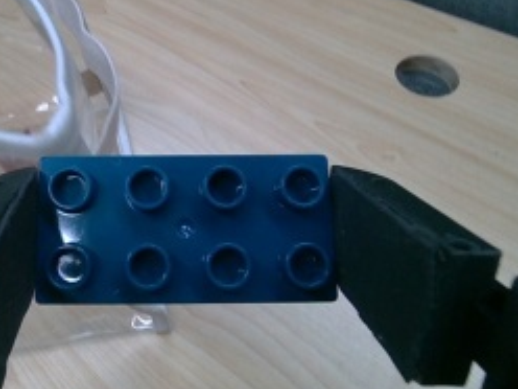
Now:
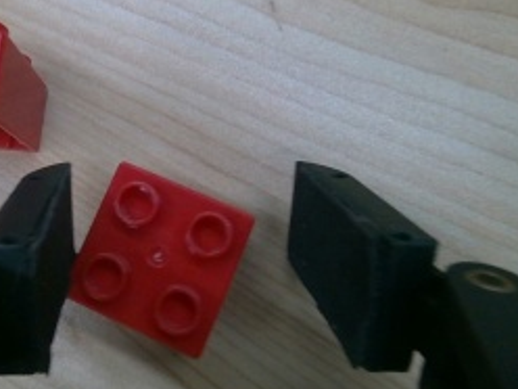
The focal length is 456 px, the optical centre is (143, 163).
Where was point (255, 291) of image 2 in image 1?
out of view
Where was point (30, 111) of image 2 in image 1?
out of view
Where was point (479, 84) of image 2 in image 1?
out of view
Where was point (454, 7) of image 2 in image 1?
out of view
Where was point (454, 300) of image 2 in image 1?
on the gripper
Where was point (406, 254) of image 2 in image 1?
on the gripper
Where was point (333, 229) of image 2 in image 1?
on the gripper
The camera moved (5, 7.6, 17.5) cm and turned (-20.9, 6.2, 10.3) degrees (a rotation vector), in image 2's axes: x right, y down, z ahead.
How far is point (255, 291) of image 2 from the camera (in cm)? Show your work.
Same point in image 1: out of view, so can't triangulate
Estimated depth ≈ 10.9 cm
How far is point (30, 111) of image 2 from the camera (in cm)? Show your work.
Same point in image 1: out of view, so can't triangulate
Estimated depth ≈ 11.2 cm
